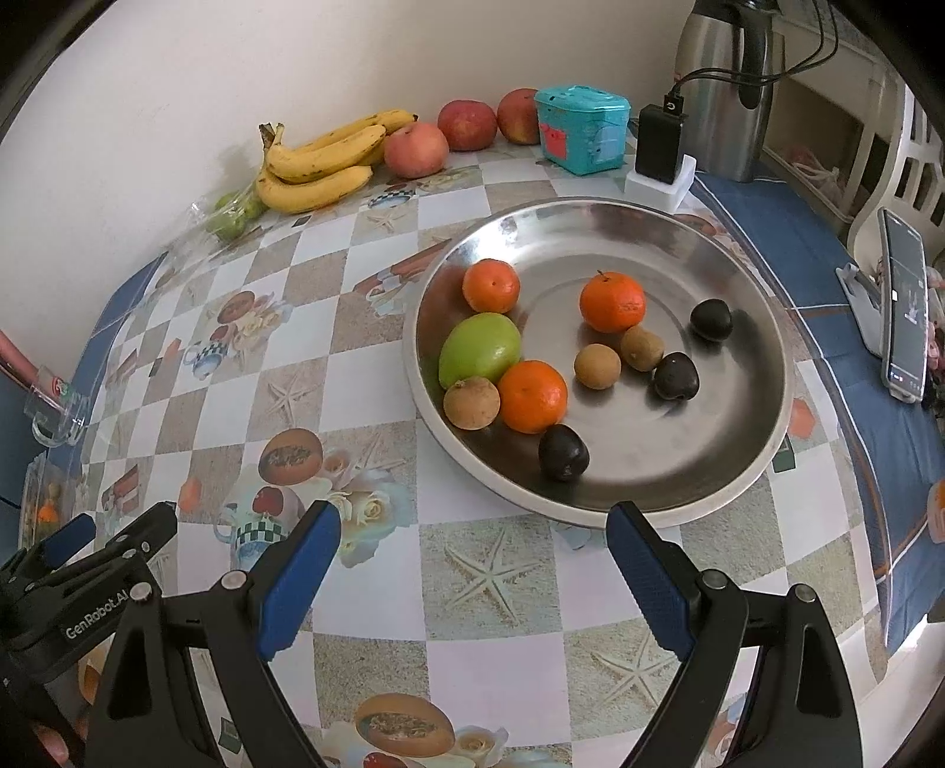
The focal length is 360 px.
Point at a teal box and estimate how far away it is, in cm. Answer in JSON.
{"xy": [582, 130], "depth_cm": 25.7}
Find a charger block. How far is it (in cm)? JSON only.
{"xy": [659, 148], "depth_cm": 21.4}
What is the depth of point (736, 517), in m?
0.149
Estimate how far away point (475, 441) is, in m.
0.174
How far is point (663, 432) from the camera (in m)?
0.179
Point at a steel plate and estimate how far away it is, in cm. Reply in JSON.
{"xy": [697, 473], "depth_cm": 15.8}
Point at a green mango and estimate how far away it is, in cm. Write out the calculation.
Location: (480, 349)
Edges: (439, 355), (521, 342)
Size in pixels = √((521 - 439)² + (355 - 342)²) = 83 px
Physical size ≈ 4.4 cm
Depth = focal length · physical size / size in pixels = 360 · 4.4 / 83 = 19.1 cm
